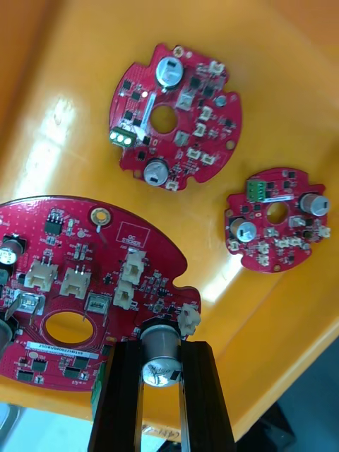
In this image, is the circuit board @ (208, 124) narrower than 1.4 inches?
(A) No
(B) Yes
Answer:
(A) No
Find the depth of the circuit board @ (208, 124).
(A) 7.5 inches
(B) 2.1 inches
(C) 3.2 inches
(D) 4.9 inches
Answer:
(A) 7.5 inches
